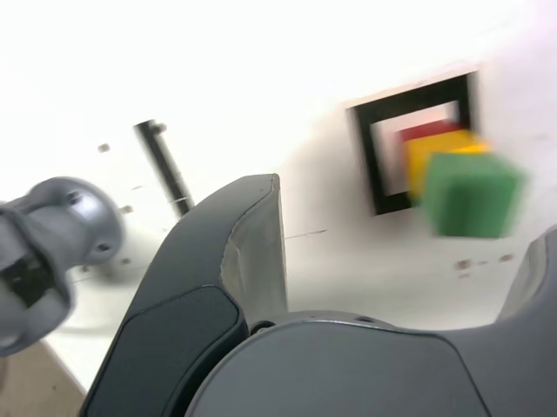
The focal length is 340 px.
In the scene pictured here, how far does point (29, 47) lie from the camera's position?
11.44 inches

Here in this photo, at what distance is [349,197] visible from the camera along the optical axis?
1.047 ft

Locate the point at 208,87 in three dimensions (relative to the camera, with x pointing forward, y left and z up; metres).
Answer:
(0.288, 0.057, 0.104)

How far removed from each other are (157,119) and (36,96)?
11.6 centimetres

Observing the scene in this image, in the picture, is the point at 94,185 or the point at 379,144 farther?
the point at 94,185

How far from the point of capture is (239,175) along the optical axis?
32.2 centimetres

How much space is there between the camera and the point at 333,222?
333 mm

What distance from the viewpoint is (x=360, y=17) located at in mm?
252

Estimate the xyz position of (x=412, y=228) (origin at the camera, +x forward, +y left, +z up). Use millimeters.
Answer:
(326, -131, -19)

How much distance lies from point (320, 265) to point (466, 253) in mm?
143

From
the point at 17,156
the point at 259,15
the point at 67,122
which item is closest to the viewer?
the point at 259,15

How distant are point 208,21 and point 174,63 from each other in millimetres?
45

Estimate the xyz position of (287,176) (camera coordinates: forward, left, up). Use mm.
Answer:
(317, -11, 30)

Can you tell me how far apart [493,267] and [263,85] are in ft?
0.928

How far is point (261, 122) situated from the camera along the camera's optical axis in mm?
297

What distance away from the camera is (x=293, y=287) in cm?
37.6

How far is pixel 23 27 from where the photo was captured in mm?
284

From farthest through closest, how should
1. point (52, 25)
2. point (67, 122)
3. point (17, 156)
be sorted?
1. point (17, 156)
2. point (67, 122)
3. point (52, 25)

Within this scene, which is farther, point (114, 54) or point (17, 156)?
point (17, 156)

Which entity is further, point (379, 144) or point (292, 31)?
point (379, 144)

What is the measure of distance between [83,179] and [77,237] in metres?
0.060

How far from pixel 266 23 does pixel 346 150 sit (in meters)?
0.122

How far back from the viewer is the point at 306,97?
283 millimetres
